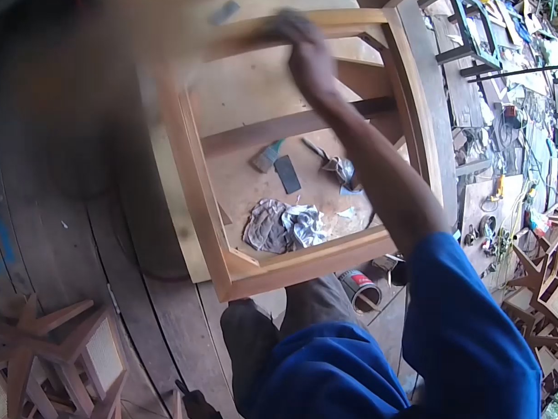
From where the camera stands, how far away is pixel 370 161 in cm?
35.7

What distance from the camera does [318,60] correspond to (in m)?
0.376

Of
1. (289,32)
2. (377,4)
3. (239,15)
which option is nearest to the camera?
(289,32)

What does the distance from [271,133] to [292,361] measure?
435mm

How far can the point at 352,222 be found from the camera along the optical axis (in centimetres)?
98.6

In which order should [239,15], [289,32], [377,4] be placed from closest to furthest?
1. [289,32]
2. [377,4]
3. [239,15]

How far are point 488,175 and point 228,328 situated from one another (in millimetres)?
2113

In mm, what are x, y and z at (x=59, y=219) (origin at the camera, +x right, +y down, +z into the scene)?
(-1199, 51, 1190)

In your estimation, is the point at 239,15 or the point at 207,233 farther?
the point at 239,15

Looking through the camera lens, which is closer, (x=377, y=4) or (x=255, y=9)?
(x=377, y=4)

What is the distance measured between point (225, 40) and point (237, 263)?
37.7cm

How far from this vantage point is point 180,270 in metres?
1.337

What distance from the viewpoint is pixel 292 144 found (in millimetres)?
907

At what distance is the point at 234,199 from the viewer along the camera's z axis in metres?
0.904

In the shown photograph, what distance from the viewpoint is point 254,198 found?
3.013ft

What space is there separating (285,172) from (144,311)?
1101mm

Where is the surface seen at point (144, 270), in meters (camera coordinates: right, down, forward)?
(-0.679, 0.314, 1.285)

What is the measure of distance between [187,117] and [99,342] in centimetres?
134.8

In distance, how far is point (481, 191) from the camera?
5.798 feet

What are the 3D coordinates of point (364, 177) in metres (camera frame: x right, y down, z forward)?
(0.118, -0.043, 0.369)

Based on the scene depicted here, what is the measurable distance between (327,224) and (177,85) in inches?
27.95

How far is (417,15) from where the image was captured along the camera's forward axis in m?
1.305

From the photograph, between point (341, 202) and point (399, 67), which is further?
point (341, 202)
